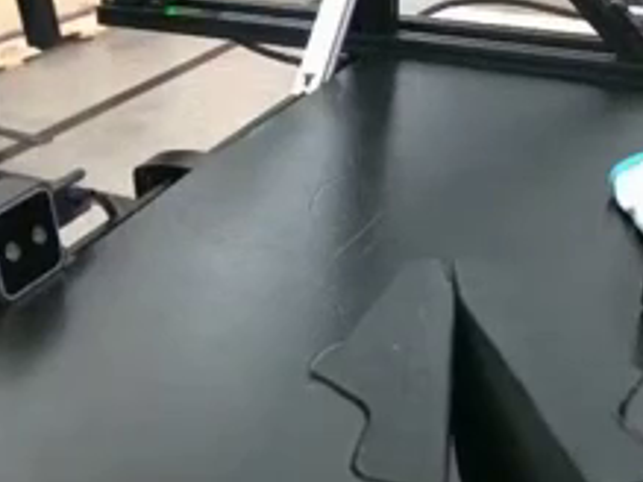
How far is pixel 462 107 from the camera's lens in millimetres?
686

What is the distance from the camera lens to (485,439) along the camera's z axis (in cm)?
8.5

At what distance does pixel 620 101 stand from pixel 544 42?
0.11 m

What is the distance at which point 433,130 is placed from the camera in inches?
25.43

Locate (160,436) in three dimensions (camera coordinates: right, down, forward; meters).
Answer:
(-0.061, 0.073, 0.376)

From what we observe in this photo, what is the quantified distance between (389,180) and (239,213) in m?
0.10

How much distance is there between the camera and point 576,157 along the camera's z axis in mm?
601

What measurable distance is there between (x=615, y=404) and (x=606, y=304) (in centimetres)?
39.1

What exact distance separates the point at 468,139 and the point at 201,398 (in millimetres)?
308

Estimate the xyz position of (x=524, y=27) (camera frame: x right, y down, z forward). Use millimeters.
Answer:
(175, -183, 800)

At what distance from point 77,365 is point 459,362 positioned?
35.5cm

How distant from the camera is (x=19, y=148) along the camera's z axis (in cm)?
289.2

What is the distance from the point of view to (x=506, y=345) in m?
0.08

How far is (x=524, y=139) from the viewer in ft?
2.07

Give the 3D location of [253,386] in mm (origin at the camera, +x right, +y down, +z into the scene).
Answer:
(-27, 59, 402)

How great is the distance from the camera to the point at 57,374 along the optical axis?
41.3 centimetres

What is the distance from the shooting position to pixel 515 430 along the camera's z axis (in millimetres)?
77
